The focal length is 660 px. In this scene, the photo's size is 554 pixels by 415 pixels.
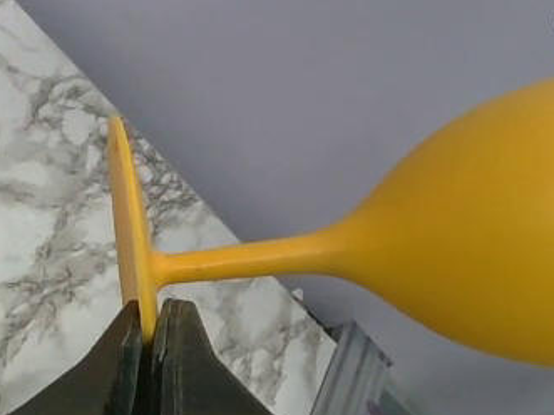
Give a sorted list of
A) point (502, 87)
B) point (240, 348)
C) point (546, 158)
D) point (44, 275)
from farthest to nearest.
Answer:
point (240, 348) > point (502, 87) > point (44, 275) > point (546, 158)

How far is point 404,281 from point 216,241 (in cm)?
66.4

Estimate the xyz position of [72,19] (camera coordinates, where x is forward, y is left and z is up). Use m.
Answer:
(0.793, 0.252, 0.233)

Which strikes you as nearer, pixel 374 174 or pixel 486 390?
pixel 374 174

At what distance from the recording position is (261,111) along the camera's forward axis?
776mm

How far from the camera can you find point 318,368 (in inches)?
32.76

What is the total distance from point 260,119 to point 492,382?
458 millimetres

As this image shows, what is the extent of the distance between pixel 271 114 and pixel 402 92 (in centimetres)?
14.9

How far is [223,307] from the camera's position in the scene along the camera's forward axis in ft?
2.504

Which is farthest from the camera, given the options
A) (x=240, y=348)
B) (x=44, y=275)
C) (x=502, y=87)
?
(x=240, y=348)

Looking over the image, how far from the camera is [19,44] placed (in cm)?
73.0

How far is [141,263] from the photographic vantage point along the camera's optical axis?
13.4 centimetres

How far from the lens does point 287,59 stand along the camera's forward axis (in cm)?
73.7

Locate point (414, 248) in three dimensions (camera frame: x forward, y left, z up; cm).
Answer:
(15.3, -3.0, -0.9)

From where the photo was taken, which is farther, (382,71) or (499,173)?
(382,71)

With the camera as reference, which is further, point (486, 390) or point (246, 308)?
point (486, 390)

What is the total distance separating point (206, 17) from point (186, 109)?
0.391 feet

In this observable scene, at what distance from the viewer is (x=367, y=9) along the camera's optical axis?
68.5 cm

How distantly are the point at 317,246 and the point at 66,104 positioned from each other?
64.7cm

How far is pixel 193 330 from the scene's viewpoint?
119mm

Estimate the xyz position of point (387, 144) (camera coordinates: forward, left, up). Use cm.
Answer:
(75.1, -11.9, 6.9)

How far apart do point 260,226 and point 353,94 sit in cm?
21.9

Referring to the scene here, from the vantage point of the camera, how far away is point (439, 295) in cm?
15.4
